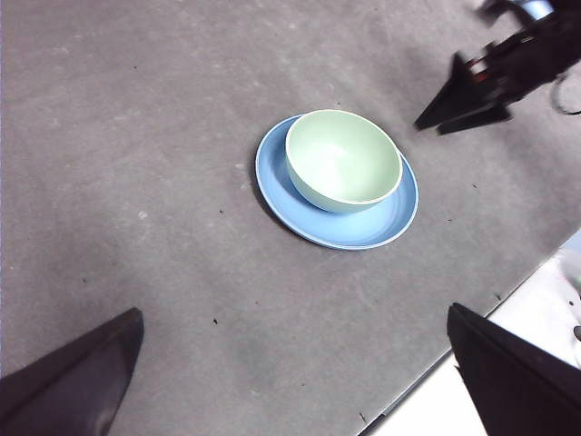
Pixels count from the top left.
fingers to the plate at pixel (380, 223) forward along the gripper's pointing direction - 34.5 centimeters.
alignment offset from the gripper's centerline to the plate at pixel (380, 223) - Right: 9.7 centimeters / down: 10.4 centimeters.
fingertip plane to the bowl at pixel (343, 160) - 41.2 centimeters.
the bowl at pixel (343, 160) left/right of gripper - Right.
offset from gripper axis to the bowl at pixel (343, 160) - Right: 5.8 centimeters / down: 4.3 centimeters.
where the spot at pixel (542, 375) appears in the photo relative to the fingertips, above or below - Below.
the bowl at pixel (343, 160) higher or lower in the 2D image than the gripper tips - Higher.
